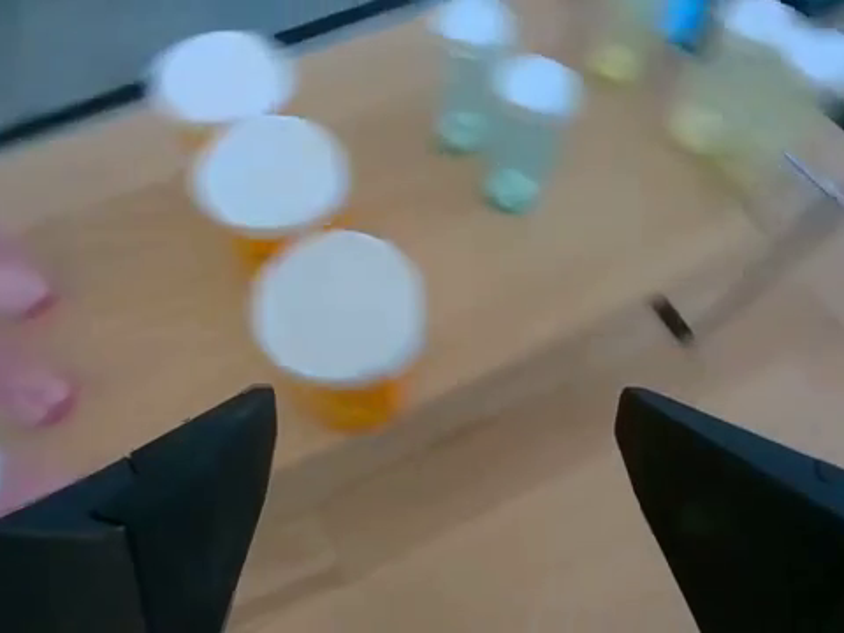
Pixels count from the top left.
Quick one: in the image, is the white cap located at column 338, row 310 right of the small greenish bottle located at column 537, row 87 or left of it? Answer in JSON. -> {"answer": "left"}
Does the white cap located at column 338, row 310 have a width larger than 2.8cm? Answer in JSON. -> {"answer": true}
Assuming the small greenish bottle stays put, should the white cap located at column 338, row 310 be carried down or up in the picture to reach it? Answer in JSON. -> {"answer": "up"}
